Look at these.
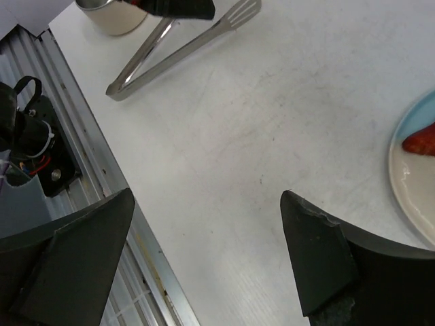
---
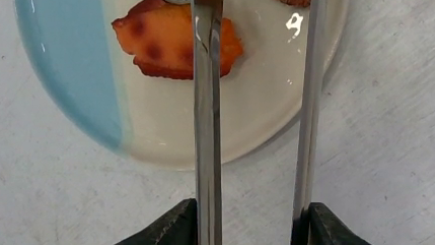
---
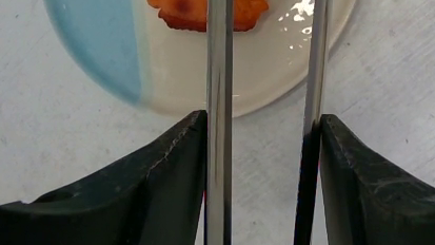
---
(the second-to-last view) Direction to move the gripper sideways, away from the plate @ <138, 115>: right.
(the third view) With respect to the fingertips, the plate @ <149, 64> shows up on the left side of the frame.
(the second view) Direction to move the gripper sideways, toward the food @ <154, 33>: left.
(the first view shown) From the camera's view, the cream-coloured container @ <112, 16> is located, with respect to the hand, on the left.
